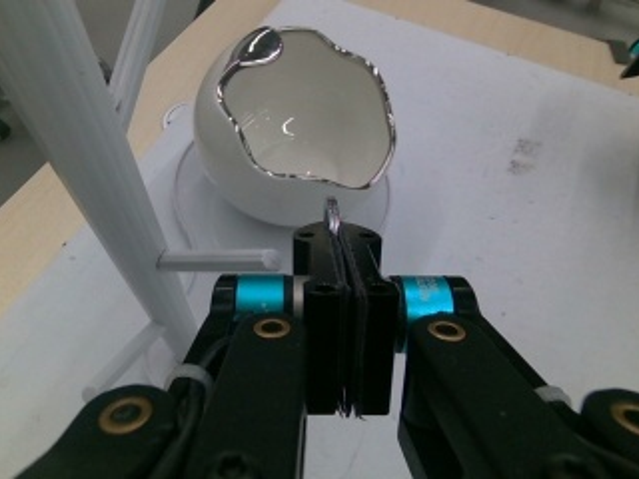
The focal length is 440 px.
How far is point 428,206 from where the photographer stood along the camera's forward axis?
358 millimetres

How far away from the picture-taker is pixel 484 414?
5.6 centimetres

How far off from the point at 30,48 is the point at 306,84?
0.248 metres

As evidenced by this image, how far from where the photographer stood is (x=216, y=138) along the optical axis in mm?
246

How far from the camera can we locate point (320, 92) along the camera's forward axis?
1.035ft

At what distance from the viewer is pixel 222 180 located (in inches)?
10.36

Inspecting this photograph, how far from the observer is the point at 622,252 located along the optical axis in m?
0.358

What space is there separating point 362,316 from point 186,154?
0.286 m

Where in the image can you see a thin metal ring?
(332, 212)

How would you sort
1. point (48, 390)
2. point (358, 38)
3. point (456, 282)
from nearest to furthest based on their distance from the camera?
1. point (456, 282)
2. point (48, 390)
3. point (358, 38)

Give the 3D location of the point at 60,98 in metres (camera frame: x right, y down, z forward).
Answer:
(-0.055, -0.030, 0.088)

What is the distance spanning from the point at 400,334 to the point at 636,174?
42.5 centimetres

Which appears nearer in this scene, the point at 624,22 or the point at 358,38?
the point at 358,38

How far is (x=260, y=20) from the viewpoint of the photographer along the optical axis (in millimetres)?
498

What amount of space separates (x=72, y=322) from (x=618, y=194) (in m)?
0.445

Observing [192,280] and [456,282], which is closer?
[456,282]

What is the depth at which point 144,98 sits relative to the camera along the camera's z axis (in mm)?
410

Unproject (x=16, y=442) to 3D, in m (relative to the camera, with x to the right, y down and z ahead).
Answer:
(-0.169, 0.113, 0.229)
